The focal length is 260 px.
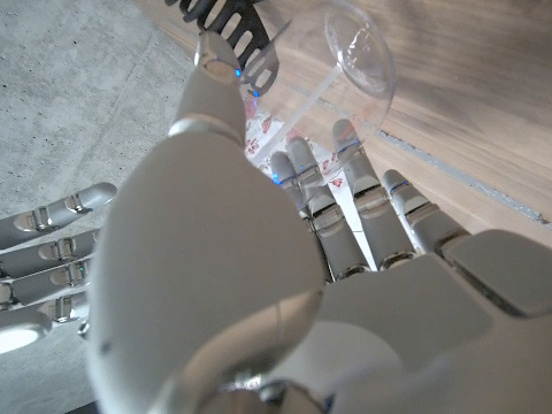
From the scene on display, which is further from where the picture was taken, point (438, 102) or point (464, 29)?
point (438, 102)

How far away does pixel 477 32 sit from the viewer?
9.5cm

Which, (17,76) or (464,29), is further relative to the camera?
(17,76)

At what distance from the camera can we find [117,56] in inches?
27.83

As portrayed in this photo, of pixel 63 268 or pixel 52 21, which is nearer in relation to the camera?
pixel 63 268

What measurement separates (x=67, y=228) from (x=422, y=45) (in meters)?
1.036

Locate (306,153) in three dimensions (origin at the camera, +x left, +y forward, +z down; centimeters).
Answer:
(-1.6, 12.7, -2.4)

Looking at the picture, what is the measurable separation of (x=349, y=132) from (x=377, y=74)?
2.8 centimetres

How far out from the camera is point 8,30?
1.937 ft

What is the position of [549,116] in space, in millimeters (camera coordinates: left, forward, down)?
(-121, 101, -37)

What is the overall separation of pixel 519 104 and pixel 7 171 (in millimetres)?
968

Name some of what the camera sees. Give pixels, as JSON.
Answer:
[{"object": "labelled bottle", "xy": [286, 115]}]

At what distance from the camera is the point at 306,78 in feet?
0.402

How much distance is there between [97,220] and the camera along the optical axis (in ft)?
2.968

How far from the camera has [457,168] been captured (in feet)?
0.663

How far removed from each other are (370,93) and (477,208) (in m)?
0.209

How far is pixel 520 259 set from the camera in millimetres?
57

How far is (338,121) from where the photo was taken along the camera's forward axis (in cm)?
12.6
